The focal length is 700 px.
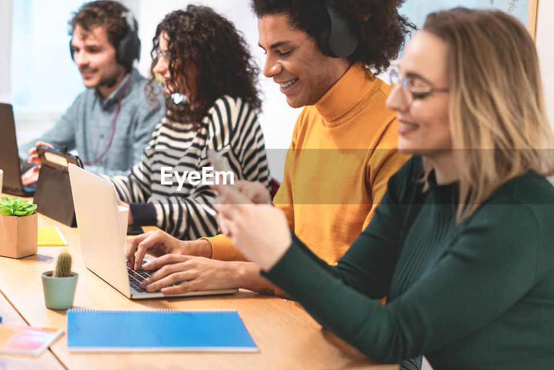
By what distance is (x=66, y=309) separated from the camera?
3.79ft

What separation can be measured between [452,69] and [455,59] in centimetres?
1

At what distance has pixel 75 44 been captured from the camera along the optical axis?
2876mm

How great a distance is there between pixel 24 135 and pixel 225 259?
2.30 meters

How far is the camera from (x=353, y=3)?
1450mm

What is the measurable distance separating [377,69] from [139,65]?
238 centimetres

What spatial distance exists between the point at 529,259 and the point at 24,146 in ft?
8.08

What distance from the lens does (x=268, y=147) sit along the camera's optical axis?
3063 millimetres

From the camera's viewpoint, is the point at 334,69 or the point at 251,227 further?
the point at 334,69

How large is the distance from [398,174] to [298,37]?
42 cm

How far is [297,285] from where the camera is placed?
0.90 meters

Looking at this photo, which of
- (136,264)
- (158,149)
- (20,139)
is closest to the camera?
(136,264)

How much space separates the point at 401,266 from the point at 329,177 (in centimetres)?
40

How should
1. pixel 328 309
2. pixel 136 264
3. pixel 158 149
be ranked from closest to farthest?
pixel 328 309, pixel 136 264, pixel 158 149

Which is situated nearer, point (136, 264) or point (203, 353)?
point (203, 353)

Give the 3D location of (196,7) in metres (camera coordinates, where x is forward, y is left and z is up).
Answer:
(2.25, 0.26, 0.57)

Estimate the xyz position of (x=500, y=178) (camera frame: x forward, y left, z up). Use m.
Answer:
(0.97, -0.30, 0.01)

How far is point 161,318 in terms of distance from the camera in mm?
1125

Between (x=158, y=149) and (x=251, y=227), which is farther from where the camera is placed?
(x=158, y=149)

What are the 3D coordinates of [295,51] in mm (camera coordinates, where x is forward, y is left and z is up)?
(1492, -40, 285)

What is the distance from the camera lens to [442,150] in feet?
3.37

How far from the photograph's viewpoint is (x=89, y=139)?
294 cm

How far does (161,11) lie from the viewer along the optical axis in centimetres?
351
